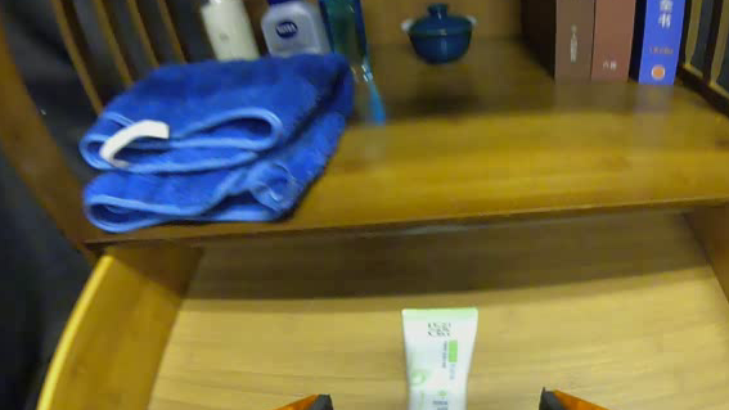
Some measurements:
The picture puts the spot at (154, 198) at a depth of 10.0 inches.
In the real scene, the countertop located at (556, 154) and the spot at (702, 39) are separated by 9.9 inches, point to point.
The estimated distance from the spot at (689, 285) to the spot at (154, 198) is 16.0 inches.
Along the camera's viewing axis, the countertop located at (556, 154) is 10.0 inches out.
As far as I can tell, the spot at (256, 189) is 9.3 inches from the camera.
Seen from the camera, of the spot at (689, 285) and the spot at (693, 171) the further one is the spot at (689, 285).
The distance from the camera to the spot at (702, 39) is 11.1 inches.
The straight-line distance between the spot at (256, 189) and the spot at (571, 31) is 11.5 inches.
